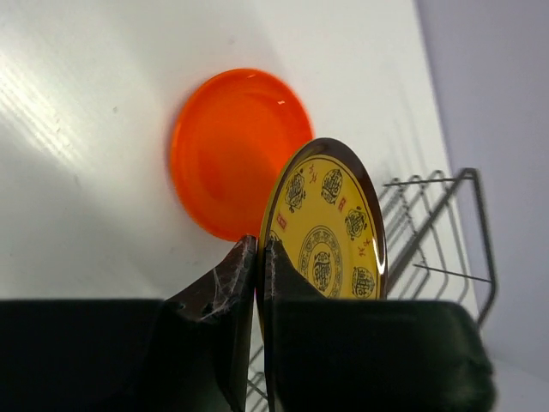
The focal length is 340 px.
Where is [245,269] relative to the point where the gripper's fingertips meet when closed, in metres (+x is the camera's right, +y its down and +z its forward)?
(-0.003, 0.002, -0.045)

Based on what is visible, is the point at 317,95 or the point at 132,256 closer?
the point at 132,256

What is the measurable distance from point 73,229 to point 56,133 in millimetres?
65

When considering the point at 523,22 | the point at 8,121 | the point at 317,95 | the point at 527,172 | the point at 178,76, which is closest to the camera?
the point at 8,121

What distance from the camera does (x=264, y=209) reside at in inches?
12.82

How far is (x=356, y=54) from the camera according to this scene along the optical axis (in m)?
0.381

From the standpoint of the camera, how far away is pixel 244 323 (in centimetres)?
7.9

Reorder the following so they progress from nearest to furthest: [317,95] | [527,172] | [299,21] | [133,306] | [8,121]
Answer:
[133,306] < [8,121] < [299,21] < [317,95] < [527,172]

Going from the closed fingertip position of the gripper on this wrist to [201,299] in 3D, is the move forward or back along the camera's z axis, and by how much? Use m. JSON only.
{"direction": "back", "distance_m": 0.068}

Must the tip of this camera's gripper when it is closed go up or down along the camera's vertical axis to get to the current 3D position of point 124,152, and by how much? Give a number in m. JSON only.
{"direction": "up", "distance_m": 0.058}

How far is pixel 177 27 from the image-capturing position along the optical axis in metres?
0.253

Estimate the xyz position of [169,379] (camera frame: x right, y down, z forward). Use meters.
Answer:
(-0.012, 0.020, 0.040)

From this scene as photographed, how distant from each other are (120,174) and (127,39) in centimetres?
9.5

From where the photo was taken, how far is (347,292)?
226 millimetres

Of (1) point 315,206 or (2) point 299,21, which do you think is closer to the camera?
(1) point 315,206

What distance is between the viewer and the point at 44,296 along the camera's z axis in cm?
22.7

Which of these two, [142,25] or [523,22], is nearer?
[142,25]

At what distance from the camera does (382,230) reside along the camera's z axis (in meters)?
0.251

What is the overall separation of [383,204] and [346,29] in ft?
0.730

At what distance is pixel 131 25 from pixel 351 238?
0.213m

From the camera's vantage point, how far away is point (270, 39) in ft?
1.002

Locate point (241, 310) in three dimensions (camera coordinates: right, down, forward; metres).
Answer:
(-0.008, 0.024, 0.081)

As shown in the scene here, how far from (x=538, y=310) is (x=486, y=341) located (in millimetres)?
238

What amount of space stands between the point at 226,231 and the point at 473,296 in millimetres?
695

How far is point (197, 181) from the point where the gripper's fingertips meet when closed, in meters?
0.146

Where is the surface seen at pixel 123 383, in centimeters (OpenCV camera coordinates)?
(-1.3, 1.5, 3.0)

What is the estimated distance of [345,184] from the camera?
226mm
